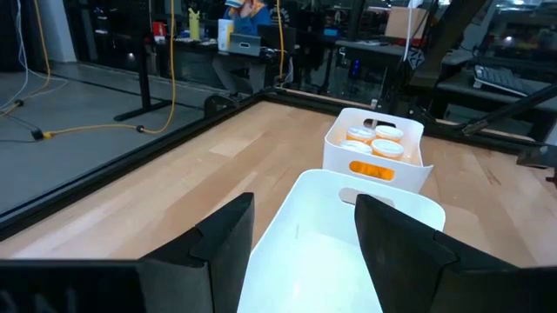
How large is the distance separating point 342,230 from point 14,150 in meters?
2.811

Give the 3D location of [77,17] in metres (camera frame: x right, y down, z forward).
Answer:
(-2.906, -2.013, 3.967)

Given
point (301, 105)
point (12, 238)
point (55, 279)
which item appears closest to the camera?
point (55, 279)

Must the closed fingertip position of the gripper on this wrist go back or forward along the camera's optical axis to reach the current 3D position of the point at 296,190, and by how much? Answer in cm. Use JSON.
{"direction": "forward", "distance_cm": 17.2}

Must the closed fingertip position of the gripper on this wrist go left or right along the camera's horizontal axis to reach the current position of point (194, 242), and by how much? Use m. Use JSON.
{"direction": "left", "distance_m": 0.031}

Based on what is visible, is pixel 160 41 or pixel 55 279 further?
pixel 160 41

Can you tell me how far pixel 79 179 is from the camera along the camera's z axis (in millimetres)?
351

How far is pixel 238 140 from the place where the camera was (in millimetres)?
545

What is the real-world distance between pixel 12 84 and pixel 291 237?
15.322ft

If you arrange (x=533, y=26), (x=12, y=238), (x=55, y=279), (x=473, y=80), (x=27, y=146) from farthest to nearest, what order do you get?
(x=533, y=26) > (x=27, y=146) > (x=473, y=80) > (x=12, y=238) > (x=55, y=279)

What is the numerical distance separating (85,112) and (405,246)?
358.1 centimetres

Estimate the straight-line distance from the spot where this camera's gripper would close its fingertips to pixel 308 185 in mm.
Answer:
188

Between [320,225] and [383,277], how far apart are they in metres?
0.246

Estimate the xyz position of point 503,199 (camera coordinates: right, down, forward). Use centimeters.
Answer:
(36.1, 6.6, 45.2)

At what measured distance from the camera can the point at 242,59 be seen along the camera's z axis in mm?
2163

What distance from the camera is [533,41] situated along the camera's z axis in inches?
96.66

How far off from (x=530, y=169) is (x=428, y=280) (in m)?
0.702

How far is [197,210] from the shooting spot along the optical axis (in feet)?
1.134

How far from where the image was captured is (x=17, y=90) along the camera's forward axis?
10.786 ft

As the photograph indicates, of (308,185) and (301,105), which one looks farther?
(301,105)

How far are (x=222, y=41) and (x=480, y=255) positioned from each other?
2.311 meters

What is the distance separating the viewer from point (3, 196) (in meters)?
1.676

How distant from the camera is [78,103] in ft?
10.298

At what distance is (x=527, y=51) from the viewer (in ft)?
8.159

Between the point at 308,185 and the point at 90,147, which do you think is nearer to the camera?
the point at 308,185

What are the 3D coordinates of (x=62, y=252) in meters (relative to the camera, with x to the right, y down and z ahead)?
(-0.211, 0.090, 0.269)

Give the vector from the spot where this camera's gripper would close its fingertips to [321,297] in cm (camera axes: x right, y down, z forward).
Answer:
(2.7, 10.7, 14.5)
